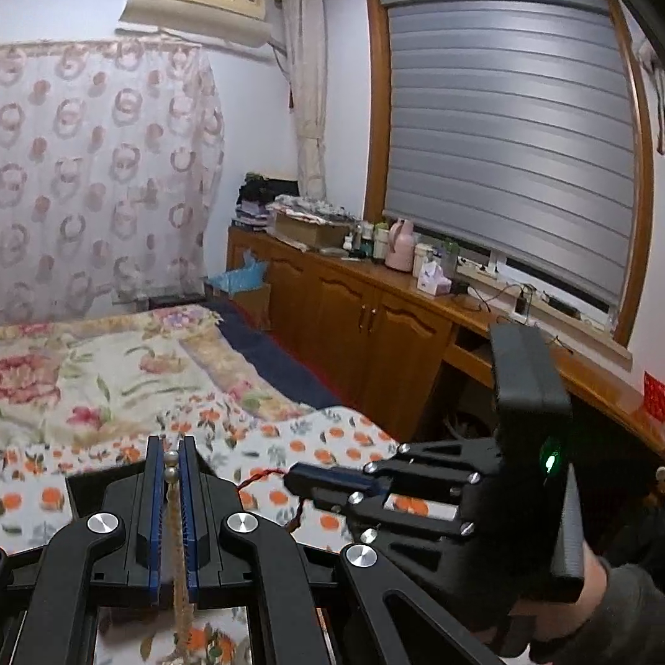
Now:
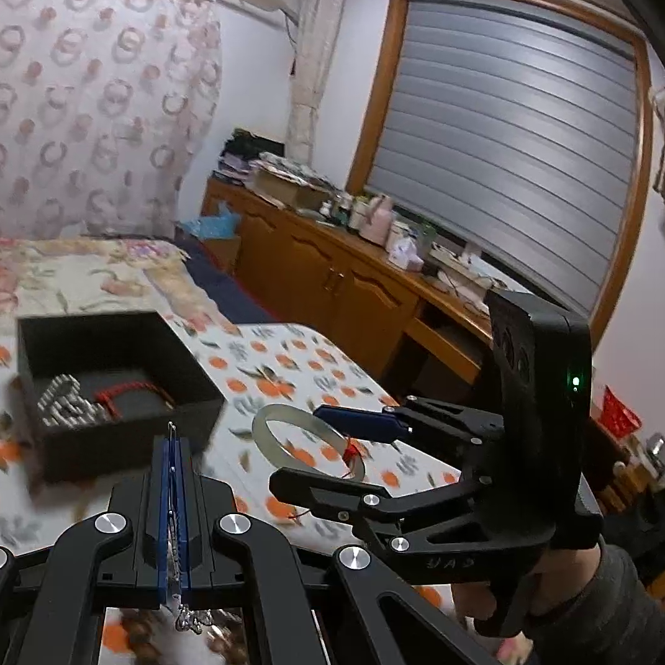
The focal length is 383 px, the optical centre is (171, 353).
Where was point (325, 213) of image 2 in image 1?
[348, 248]
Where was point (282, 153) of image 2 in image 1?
[297, 191]
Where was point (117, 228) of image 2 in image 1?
[147, 292]
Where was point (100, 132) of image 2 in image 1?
[115, 199]
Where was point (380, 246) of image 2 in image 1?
[407, 272]
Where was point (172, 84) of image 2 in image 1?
[177, 139]
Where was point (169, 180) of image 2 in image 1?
[190, 237]
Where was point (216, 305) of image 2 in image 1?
[255, 368]
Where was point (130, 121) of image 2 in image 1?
[143, 183]
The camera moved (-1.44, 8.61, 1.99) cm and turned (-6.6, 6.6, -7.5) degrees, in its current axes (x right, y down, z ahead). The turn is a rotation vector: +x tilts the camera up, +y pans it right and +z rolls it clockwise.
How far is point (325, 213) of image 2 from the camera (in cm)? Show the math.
Same point in image 1: (348, 248)
Lens distortion: too large to triangulate
Depth ~ 173.0 cm
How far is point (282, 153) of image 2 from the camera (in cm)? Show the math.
Same point in image 1: (297, 191)
Lens distortion: too large to triangulate
Depth ~ 198.3 cm
